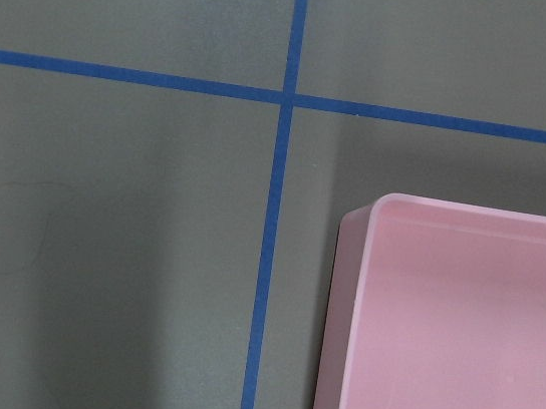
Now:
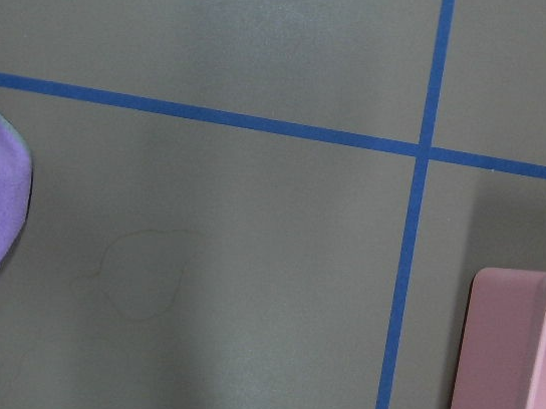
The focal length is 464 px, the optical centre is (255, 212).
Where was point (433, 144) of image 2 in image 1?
[297, 92]
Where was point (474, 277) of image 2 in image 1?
[340, 220]
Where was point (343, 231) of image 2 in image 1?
[210, 178]
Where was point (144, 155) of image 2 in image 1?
[5, 108]
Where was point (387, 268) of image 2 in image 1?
[256, 214]
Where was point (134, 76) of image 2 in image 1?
out of view
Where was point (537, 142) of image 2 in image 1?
[400, 87]
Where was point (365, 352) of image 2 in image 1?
[236, 298]
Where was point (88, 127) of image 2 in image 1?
out of view
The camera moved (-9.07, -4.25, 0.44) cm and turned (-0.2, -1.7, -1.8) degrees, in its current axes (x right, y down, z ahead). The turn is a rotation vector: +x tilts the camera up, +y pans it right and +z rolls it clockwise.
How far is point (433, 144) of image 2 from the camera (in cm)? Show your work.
Same point in image 1: (297, 92)
Lens distortion: small
Corrected for the turn = (297, 92) rotated by (0.2, 1.7, 1.8) degrees = (315, 91)
Disparity in x = 315 − 433 = -118 px
Pixels from centre = 315 − 255 = 60 px
Depth = (focal length × move right − pixels from centre × move ahead) / disparity = (464 × (-9.07) − 60 × 0.44) / (-118) = (-4208.48 − 26.4) / (-118) = -4234.88 / (-118) = 35.9 cm
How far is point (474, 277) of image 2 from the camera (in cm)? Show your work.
Same point in image 1: (340, 220)
Lens distortion: small
Corrected for the turn = (340, 220) rotated by (0.2, 1.7, 1.8) degrees = (354, 221)
Disparity in x = 354 − 474 = -120 px
Pixels from centre = 354 − 255 = 99 px
Depth = (focal length × move right − pixels from centre × move ahead) / disparity = (464 × (-9.07) − 99 × 0.44) / (-120) = (-4208.48 − 43.56) / (-120) = -4252.04 / (-120) = 35.4 cm
